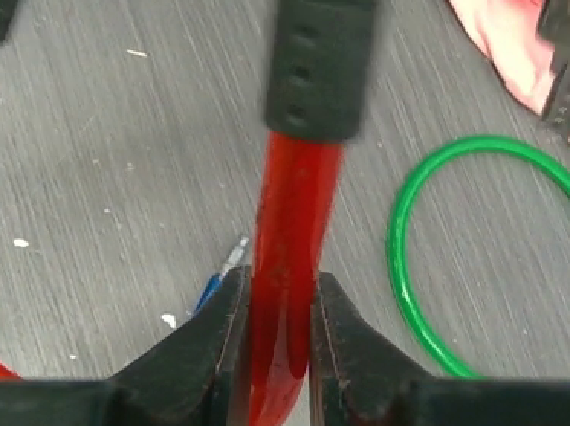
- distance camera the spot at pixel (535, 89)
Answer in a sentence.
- The camera is 46.8 centimetres from the spot at pixel (535, 89).
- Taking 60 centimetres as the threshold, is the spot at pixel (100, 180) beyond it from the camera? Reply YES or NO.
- NO.
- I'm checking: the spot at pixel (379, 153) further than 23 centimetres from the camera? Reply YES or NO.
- YES.
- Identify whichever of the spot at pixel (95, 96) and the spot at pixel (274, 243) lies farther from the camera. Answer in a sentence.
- The farther one is the spot at pixel (95, 96).
